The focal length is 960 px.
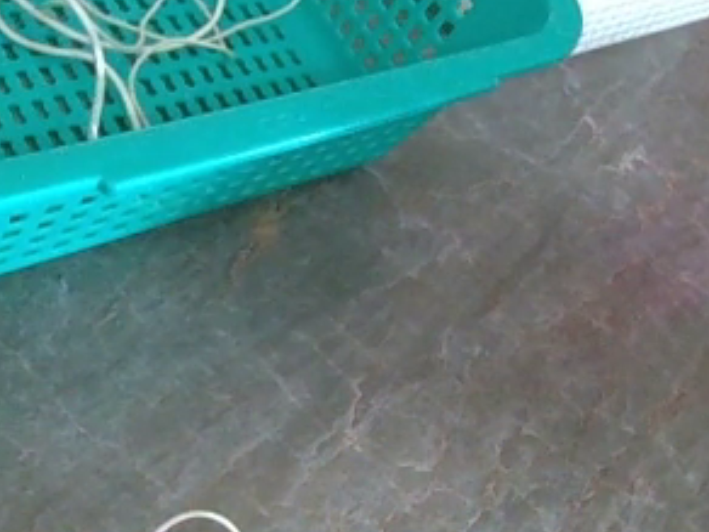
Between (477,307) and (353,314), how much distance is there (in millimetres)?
56

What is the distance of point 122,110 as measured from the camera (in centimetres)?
38.0

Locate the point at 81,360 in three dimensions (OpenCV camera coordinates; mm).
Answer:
(-91, 32, 326)

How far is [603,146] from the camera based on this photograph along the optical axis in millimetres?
476

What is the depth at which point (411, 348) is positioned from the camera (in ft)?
1.23

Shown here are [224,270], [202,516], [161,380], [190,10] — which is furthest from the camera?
[190,10]

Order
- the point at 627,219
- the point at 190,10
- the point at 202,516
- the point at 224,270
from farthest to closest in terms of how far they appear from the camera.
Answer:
1. the point at 627,219
2. the point at 190,10
3. the point at 224,270
4. the point at 202,516

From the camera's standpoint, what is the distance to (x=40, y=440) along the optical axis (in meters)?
0.31

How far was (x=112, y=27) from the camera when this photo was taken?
40.1cm

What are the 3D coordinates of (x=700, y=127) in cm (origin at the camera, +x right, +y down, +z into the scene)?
(19.0, -7.6, 51.4)

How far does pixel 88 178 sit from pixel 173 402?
0.369 feet

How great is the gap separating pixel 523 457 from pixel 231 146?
0.18 metres

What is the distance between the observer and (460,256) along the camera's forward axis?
406mm

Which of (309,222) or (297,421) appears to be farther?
(309,222)

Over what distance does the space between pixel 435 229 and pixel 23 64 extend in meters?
0.18

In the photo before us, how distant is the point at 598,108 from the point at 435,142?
108mm

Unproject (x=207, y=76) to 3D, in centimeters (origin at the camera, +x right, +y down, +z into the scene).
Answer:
(-6.2, -8.1, 40.8)

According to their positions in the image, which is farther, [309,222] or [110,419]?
[309,222]

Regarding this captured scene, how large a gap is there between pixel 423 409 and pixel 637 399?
100 mm

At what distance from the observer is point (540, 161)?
0.45 meters

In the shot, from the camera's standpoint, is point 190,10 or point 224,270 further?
point 190,10

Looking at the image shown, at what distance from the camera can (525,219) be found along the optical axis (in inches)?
16.96

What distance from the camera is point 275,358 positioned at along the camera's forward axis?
1.151 feet
